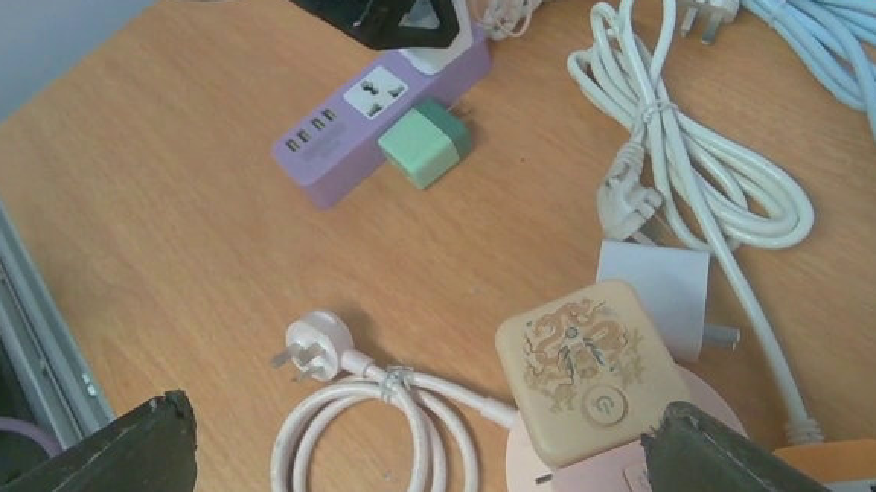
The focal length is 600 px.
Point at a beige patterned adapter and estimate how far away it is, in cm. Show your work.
Location: (593, 373)
Edges: (562, 298), (621, 446)
Size in the image = √((621 − 562)² + (446 − 298)²) = 159 px
Actual size ≈ 5.5 cm
Depth = focal length × actual size ÷ size in the image = 600 × 5.5 ÷ 159 = 20.8 cm
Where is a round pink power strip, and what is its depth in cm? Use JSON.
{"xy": [529, 485], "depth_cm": 25.3}
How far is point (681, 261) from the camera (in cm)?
28.4
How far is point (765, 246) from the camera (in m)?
0.293
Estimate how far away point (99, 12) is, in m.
0.607
